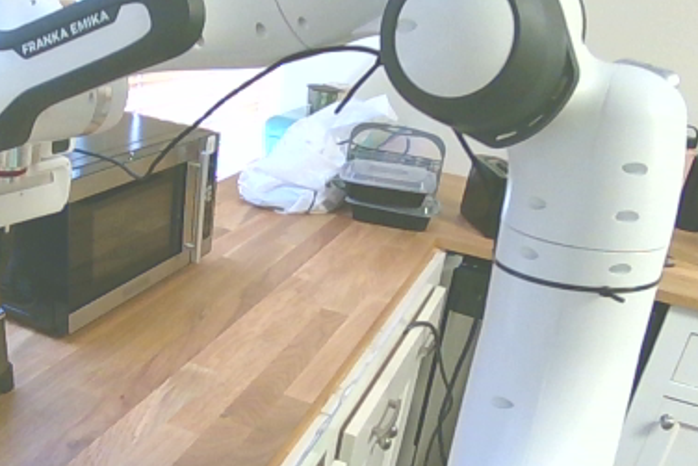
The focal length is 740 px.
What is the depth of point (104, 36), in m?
0.540
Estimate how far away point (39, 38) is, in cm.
55.9
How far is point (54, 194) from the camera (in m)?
0.852
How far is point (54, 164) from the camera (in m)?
0.818
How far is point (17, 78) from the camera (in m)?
0.576
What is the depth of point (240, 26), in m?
0.531
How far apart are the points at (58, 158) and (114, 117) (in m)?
0.143
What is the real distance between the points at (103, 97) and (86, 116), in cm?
2.4
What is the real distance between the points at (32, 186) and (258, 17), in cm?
38.9
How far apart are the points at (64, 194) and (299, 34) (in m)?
0.426
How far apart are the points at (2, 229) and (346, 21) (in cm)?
46.8
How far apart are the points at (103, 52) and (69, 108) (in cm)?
11.1
